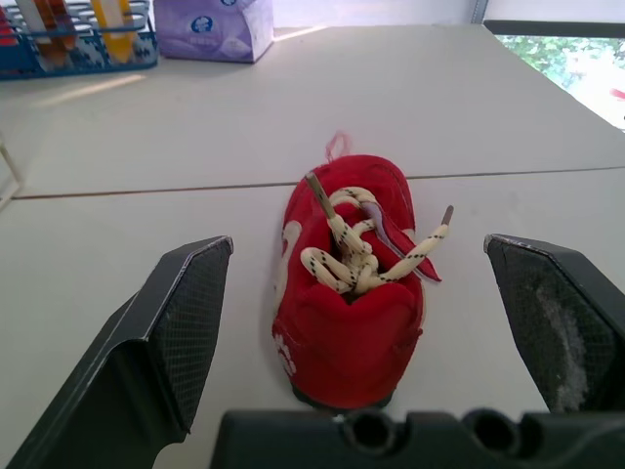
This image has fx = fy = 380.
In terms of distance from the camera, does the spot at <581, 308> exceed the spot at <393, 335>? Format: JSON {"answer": false}
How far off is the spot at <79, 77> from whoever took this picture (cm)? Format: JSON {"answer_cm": 41.9}
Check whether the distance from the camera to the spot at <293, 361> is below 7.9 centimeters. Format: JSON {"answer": false}
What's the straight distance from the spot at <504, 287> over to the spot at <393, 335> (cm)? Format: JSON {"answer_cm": 4.7}
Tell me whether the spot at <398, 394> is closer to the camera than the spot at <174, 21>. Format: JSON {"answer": true}
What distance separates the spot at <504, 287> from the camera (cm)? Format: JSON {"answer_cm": 9.2}
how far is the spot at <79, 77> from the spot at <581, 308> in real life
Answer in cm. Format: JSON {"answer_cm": 50.5}
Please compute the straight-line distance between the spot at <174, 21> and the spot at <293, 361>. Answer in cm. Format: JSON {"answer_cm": 42.9}
